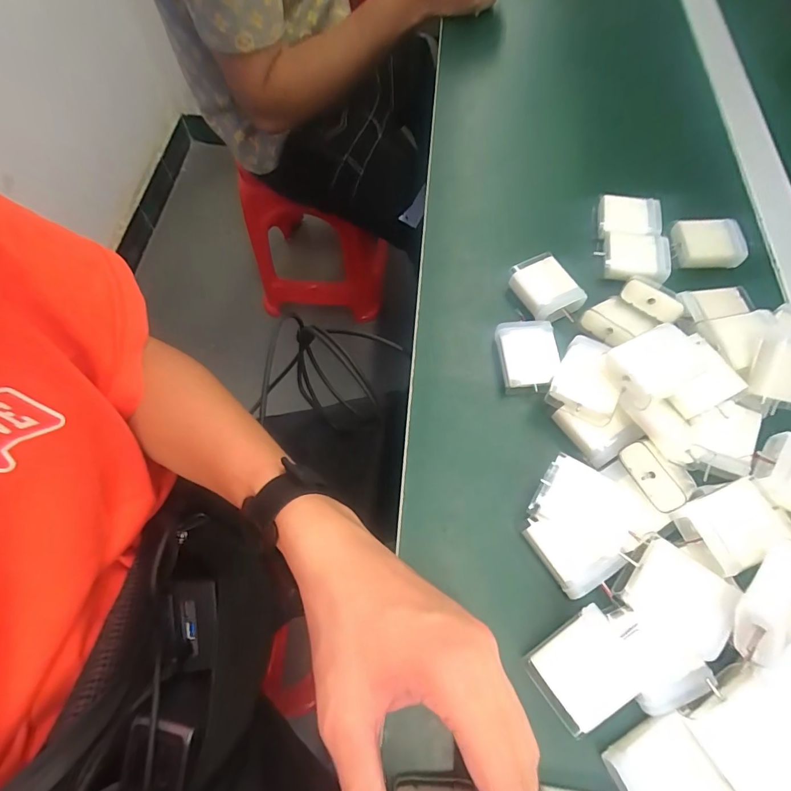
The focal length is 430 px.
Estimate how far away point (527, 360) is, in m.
0.31
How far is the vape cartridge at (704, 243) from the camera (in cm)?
35.7
